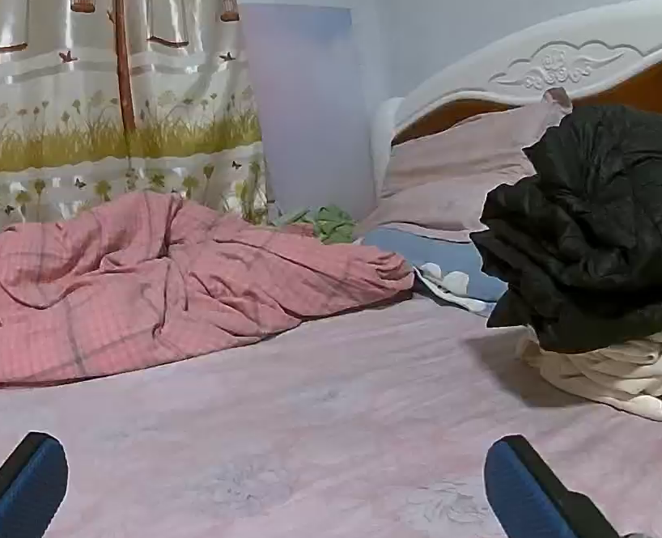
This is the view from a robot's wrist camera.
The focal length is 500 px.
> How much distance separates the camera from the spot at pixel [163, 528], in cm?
24.9 cm
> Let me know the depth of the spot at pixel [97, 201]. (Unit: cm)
112.4 cm
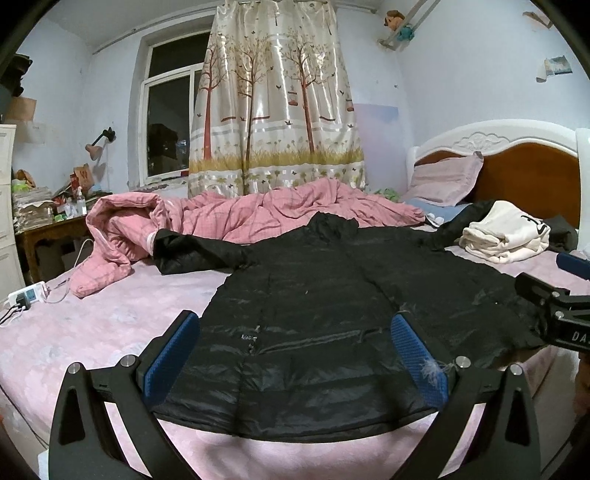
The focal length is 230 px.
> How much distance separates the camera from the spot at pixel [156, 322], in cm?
31.0 cm
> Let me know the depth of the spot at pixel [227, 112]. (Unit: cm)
120.2 cm
